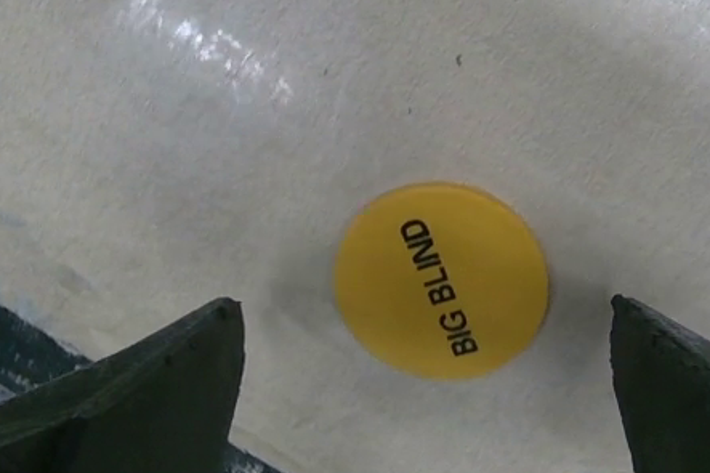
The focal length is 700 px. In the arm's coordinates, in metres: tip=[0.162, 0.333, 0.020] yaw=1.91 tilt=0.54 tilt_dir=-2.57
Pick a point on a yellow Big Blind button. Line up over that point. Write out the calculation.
Yellow Big Blind button: at (443, 273)
Going straight down, the gripper lands at: (431, 304)
Offset right in the image ≈ 0.003 m
Offset up in the image ≈ 0.008 m
Image right, in the arm's axes = (cos(yaw), sin(yaw)) = (cos(1.91), sin(1.91)) = (-0.333, 0.943)
Image up, in the arm's axes = (-sin(yaw), cos(yaw)) = (-0.943, -0.333)
Move = offset right × image right + offset up × image up = 0.003 × (-0.333, 0.943) + 0.008 × (-0.943, -0.333) = (-0.009, 0.000) m
New position = tip + move = (0.162, 0.333) + (-0.009, 0.000) = (0.153, 0.333) m
Length of the move = √((-0.009)² + 0.000²) = 0.009 m
Lined up before the move (within 0.02 m)? 0.009 < 0.02, so yes
